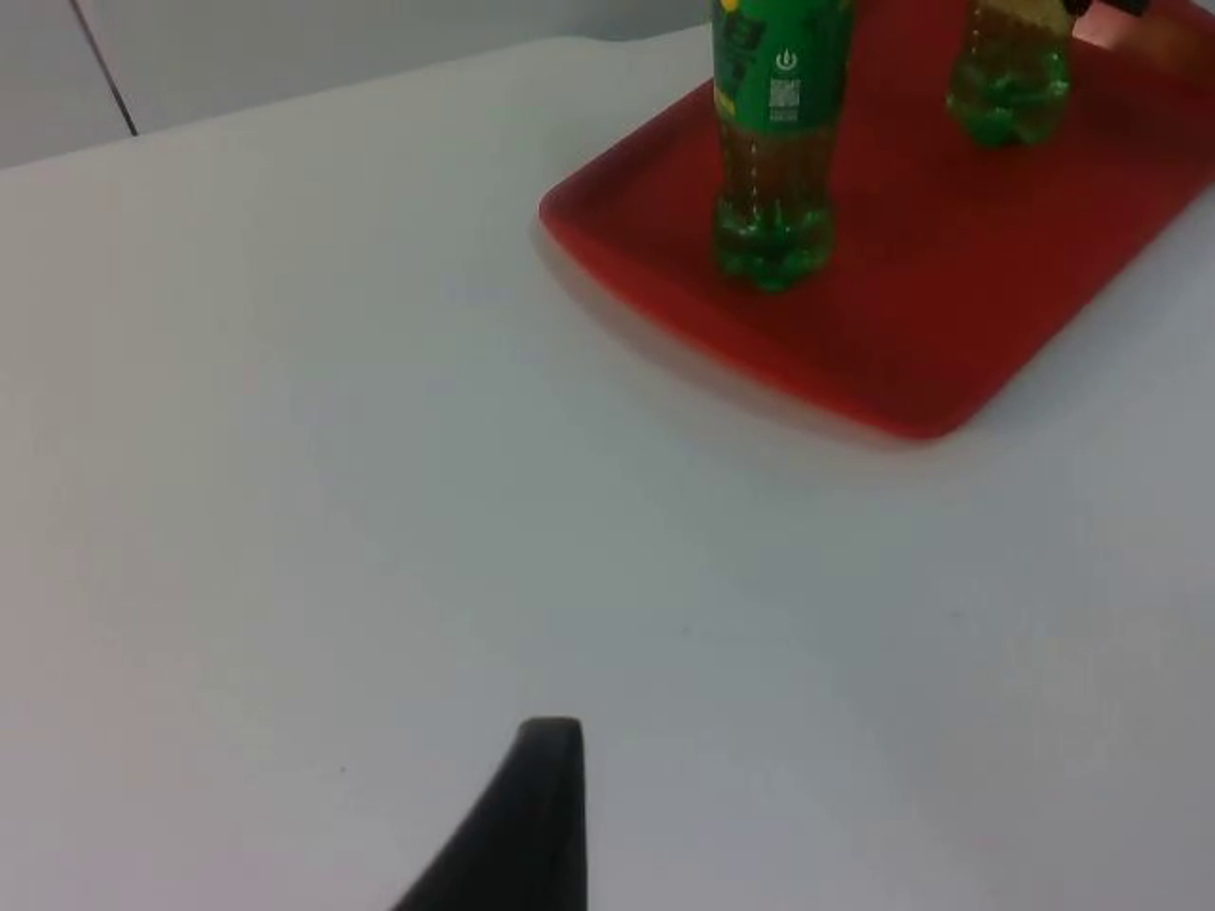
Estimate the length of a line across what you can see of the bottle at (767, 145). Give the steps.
True size ≈ 5.0 cm
Opposite edges: (722, 145), (834, 145)
Size in the image = 834 - 722 = 112 px
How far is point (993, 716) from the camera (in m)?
0.43
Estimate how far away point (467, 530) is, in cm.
50.0
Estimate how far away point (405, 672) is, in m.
0.46
